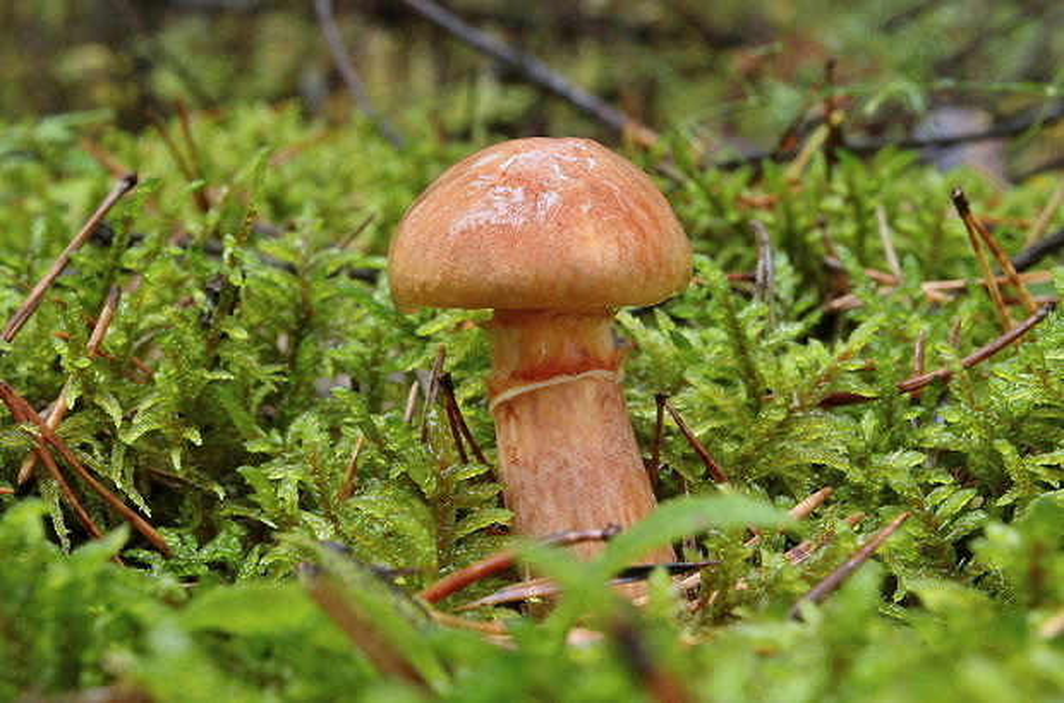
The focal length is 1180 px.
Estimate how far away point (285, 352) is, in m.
0.297
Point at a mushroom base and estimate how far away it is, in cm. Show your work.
Pixel: (565, 427)
Endpoints: (534, 311), (598, 549)
Size in the image = √((598 - 534)² + (549 - 311)²) = 246 px
Physical size ≈ 5.0 cm
Distance = focal length · physical size / size in the image = 1180 · 5.0 / 246 = 24.0 cm
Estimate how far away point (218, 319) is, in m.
0.264
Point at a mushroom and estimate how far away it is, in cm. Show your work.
Pixel: (550, 312)
Endpoints: (519, 141), (594, 552)
Size in the image = √((594 - 519)² + (552 - 141)²) = 418 px
Physical size ≈ 8.0 cm
Distance = focal length · physical size / size in the image = 1180 · 8.0 / 418 = 22.6 cm
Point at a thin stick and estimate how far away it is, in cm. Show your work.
Pixel: (505, 563)
Endpoints: (417, 595), (615, 525)
Size in the image = √((615 - 417)² + (595 - 525)²) = 210 px
Physical size ≈ 3.5 cm
Distance = focal length · physical size / size in the image = 1180 · 3.5 / 210 = 19.7 cm
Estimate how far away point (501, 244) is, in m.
0.213
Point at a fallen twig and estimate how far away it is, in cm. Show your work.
Pixel: (66, 390)
Endpoints: (19, 484), (120, 288)
Size in the image = √((120 - 19)² + (484 - 288)²) = 220 px
Physical size ≈ 4.7 cm
Distance = focal length · physical size / size in the image = 1180 · 4.7 / 220 = 25.2 cm
